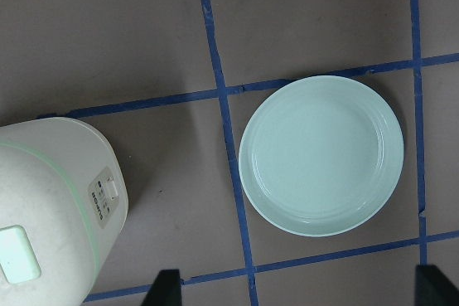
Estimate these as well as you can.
Relative to the jaws, the side-to-side position of the pale green button at (x=19, y=264) is 20 cm left.
Looking down the gripper's axis, the fingertips are behind the pale green button at (x=19, y=264) by 12 cm.
